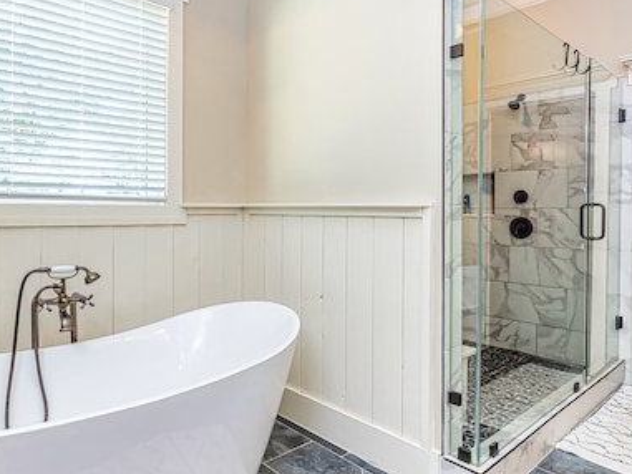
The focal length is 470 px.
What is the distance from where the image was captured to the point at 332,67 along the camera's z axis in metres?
2.27

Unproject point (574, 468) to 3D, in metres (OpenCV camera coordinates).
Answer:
(1.12, 1.00, 2.09)

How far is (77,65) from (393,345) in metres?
1.94

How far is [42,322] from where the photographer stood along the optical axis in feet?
7.00

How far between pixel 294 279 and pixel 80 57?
59.0 inches

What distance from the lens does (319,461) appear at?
83.1 inches

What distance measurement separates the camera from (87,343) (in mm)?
1973

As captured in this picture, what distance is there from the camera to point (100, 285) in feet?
7.49

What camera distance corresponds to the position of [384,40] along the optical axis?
2.03 m

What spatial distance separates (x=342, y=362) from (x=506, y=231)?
53.0 inches

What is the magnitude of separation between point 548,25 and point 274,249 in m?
2.56

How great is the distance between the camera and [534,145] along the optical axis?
297 centimetres

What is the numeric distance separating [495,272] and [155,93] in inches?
81.7

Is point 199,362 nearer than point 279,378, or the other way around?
point 279,378

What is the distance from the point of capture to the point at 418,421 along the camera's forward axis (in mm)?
1947

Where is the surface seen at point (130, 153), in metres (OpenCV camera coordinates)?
(-0.95, -0.43, 2.37)

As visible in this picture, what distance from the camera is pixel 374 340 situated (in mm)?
2113

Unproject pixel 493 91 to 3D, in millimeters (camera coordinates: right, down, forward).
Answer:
(809, -665, 2142)

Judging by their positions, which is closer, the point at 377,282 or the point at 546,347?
the point at 377,282

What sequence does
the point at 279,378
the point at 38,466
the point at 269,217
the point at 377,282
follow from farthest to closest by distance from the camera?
the point at 269,217, the point at 377,282, the point at 279,378, the point at 38,466

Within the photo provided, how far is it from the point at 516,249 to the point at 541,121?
0.81 m

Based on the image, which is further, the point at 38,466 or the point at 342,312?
the point at 342,312

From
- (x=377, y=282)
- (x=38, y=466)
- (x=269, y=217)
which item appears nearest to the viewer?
(x=38, y=466)
